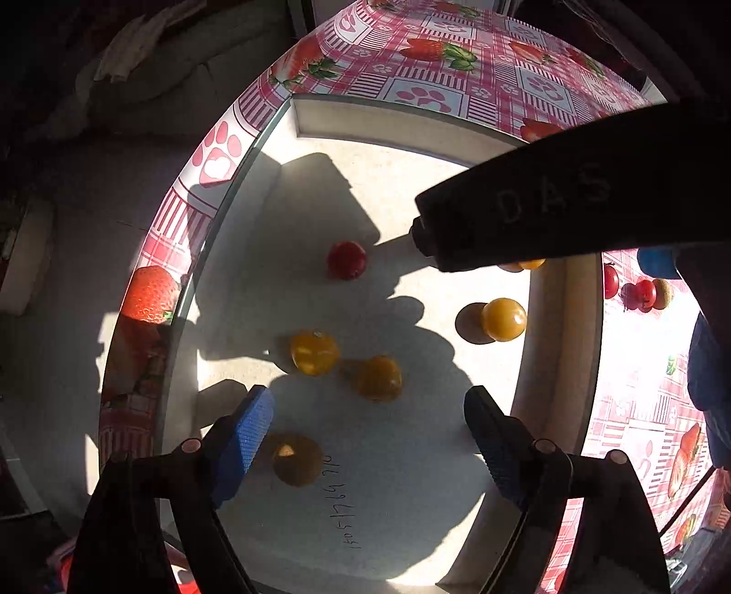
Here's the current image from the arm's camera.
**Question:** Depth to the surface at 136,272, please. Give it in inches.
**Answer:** The depth is 4.5 in.

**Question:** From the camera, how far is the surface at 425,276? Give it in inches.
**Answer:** 6.0 in or so.

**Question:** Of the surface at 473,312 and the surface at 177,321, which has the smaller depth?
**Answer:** Should be the surface at 177,321.

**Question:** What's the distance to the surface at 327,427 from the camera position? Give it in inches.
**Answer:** 5.4 in or so.

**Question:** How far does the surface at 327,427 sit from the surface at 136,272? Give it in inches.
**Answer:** Approximately 5.3 in.

